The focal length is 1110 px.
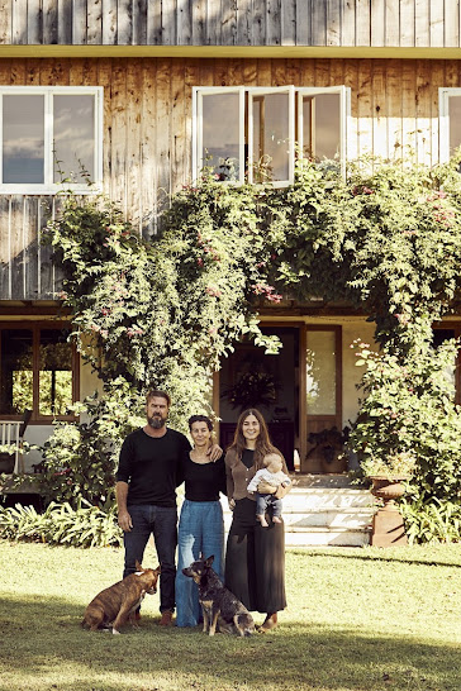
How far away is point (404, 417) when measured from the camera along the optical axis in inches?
554

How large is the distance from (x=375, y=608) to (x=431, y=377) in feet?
15.6

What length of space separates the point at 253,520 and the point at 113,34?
8.24 m

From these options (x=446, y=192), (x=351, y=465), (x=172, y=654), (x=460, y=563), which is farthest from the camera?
(x=351, y=465)

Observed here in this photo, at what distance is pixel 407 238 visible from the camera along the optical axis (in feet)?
47.6

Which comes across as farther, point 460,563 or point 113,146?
point 113,146

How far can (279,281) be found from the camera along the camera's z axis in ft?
49.0

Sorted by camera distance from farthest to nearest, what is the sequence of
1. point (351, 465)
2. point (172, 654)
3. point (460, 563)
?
point (351, 465), point (460, 563), point (172, 654)

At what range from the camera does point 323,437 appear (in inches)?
719

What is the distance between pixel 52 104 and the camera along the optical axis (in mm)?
15478

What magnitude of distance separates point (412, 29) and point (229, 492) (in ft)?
27.7

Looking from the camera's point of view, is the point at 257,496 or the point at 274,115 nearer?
the point at 257,496

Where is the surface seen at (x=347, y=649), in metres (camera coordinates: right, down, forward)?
(0.88, 2.28, 8.35)

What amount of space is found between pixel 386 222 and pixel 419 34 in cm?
282

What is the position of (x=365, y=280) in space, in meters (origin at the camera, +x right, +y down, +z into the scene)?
(1.76, -0.85, 14.42)

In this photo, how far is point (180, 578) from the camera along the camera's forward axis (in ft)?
29.7

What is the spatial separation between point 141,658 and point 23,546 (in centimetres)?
635

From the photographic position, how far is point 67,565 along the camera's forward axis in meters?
12.5

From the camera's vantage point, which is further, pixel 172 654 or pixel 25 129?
pixel 25 129

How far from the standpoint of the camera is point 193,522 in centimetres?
912

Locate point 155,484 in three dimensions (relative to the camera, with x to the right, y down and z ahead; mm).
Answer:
(-616, 1132, 9085)

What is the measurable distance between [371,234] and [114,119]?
406cm

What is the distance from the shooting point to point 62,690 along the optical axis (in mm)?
6943
